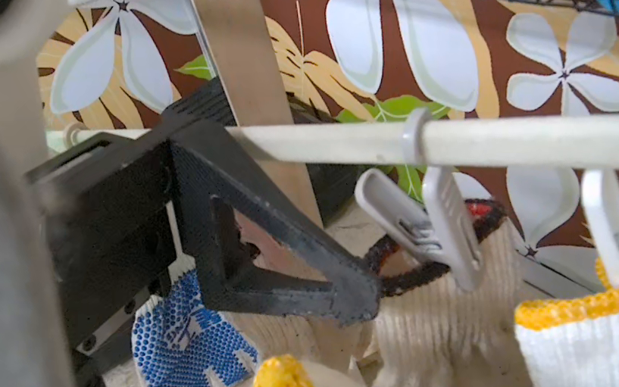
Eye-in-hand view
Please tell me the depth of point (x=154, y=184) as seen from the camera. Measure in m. Approx. 0.16 meters
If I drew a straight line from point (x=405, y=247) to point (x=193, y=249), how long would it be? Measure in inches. Approx. 3 inches
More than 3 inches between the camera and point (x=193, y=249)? Yes
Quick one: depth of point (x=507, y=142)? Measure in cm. Approx. 13 centimeters
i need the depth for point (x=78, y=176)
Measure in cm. Approx. 15 centimeters
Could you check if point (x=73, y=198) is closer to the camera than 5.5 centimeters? No
